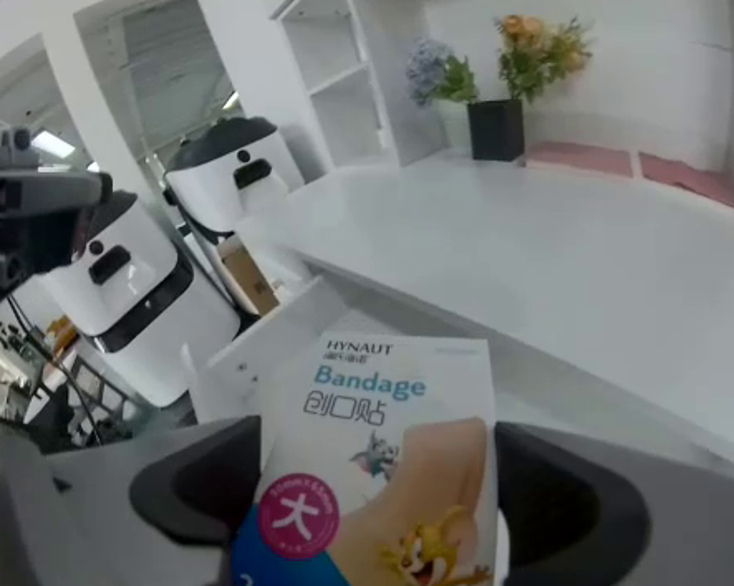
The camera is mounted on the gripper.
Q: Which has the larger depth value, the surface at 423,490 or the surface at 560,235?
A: The surface at 560,235.
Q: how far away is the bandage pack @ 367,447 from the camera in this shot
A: 0.079 m.
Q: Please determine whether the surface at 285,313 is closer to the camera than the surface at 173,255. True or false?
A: True.
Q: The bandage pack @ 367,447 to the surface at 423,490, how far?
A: 0.024 m.
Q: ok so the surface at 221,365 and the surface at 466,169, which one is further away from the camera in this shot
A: The surface at 466,169.
